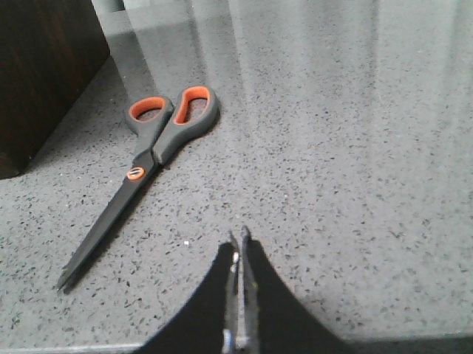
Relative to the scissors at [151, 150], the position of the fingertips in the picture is lower.
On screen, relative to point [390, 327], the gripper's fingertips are higher.
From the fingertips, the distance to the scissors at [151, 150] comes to 155 mm.
